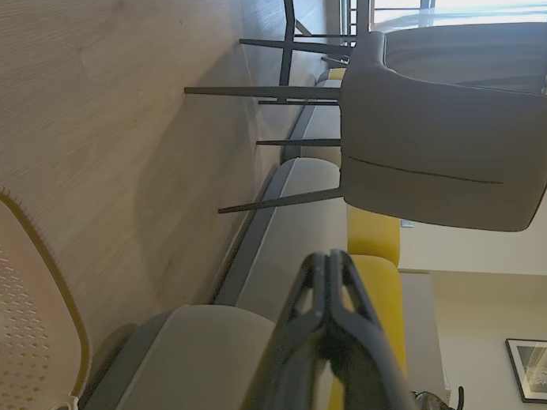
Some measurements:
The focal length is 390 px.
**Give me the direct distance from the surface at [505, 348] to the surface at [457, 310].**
Around 43.5 centimetres.

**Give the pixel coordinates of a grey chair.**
[449, 146]

